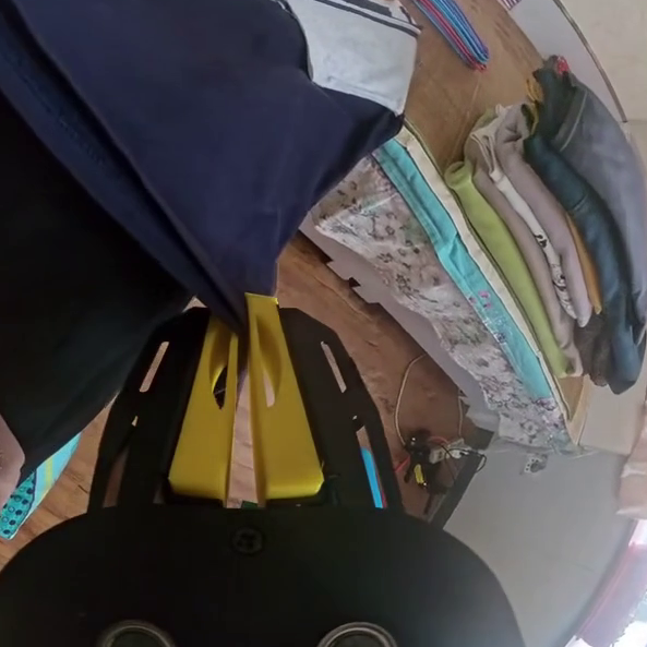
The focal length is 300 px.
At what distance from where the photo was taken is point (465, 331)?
3.493ft

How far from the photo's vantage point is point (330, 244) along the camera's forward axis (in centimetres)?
124.5

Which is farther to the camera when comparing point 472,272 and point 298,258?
point 298,258

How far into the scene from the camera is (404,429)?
1.733m

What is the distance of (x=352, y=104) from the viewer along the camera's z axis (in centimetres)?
50.5

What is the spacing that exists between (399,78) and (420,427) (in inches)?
69.17

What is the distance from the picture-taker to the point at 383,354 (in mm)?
1626

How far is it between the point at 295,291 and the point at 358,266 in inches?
11.91

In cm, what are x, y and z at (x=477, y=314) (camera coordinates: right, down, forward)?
(50.2, -2.2, 94.5)

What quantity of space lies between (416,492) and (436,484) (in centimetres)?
17.7

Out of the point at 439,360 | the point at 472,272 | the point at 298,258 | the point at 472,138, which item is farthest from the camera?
the point at 439,360

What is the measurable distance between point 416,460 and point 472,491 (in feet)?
1.956

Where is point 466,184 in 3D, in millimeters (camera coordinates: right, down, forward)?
(342, -303, 631)

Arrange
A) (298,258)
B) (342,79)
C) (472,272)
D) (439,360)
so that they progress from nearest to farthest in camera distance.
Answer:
1. (342,79)
2. (472,272)
3. (298,258)
4. (439,360)

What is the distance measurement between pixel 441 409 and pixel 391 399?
48.5 cm

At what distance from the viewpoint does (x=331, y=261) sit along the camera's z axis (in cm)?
144.7

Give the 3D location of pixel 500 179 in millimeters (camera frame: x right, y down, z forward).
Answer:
(417, -307, 598)

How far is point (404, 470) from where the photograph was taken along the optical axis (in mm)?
1684

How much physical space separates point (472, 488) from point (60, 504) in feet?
7.779

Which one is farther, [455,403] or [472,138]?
[455,403]

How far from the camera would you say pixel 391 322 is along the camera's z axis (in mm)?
1651

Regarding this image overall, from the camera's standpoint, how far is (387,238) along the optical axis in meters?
0.857

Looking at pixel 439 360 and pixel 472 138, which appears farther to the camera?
pixel 439 360
